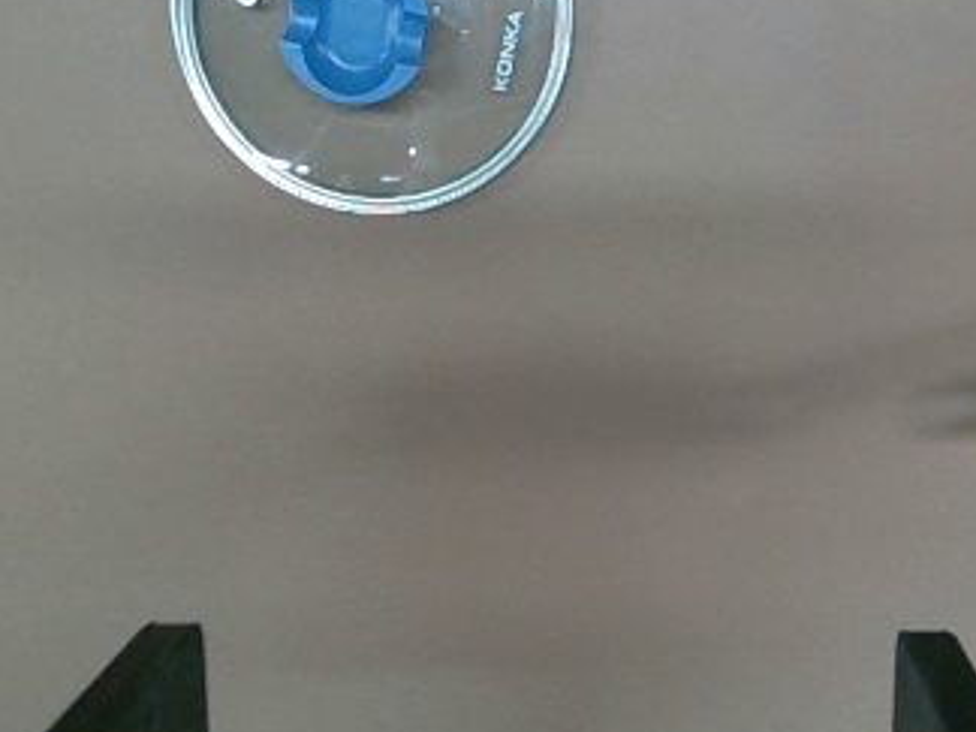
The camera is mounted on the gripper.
<question>Tell me how far the end effector's fingertips are from the lid. Use inches.</question>
<answer>about 13.6 inches</answer>
